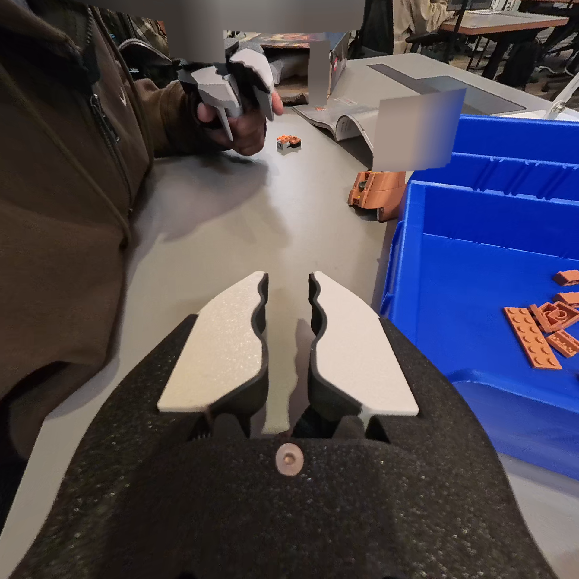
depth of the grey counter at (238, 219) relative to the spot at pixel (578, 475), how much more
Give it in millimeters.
170 mm
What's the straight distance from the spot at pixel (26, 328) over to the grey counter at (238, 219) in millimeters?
203 mm
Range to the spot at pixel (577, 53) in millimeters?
2986 mm
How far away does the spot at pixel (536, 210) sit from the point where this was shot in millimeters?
205 mm
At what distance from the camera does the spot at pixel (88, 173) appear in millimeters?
218 mm
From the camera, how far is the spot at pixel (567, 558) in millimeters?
114 mm
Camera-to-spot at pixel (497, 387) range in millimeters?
69 mm
